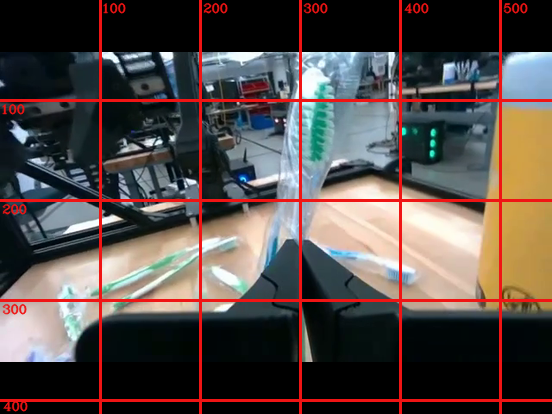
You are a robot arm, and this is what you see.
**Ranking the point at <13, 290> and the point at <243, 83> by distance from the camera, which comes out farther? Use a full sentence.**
Of the point at <13, 290> and the point at <243, 83>, the more remote from the camera is the point at <243, 83>.

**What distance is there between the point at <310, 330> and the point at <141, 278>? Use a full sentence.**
The actual distance between the point at <310, 330> and the point at <141, 278> is close to 0.38 m.

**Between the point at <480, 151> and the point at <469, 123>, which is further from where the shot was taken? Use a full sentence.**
Comparing the point at <480, 151> and the point at <469, 123>, the more distant object is the point at <480, 151>.

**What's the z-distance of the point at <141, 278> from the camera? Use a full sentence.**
The point at <141, 278> appears at a camera distance of 0.40 m.

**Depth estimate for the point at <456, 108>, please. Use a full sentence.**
The point at <456, 108> is at a depth of 3.18 m.

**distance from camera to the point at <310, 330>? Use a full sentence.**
The point at <310, 330> lies at roughly 0.09 m from the camera.

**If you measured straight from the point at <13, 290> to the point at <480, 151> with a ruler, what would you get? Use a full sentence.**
The point at <13, 290> and the point at <480, 151> are 4.29 m apart.

